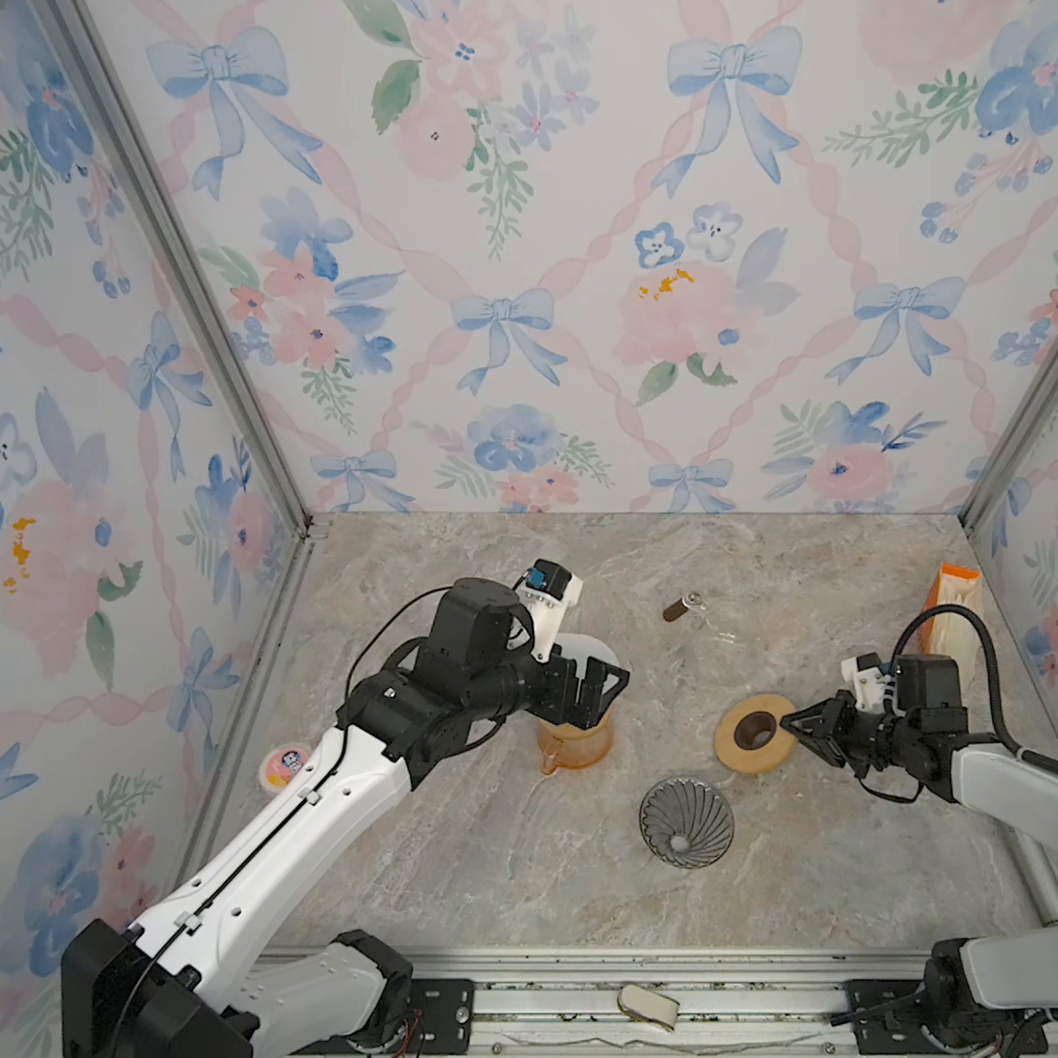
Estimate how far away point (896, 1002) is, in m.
0.76
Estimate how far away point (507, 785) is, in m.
0.93
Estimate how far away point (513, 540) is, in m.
1.20
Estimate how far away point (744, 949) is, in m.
0.81
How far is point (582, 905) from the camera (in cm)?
83.1
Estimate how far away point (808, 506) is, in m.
1.26
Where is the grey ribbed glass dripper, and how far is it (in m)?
(686, 821), 0.858 m
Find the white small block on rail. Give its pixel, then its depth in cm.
(644, 1003), 74.1 cm
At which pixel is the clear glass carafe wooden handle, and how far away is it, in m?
(678, 606), 1.011 m
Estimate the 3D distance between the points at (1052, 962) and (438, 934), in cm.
60.7
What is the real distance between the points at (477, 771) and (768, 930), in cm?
40.9
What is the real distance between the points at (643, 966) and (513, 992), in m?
0.15
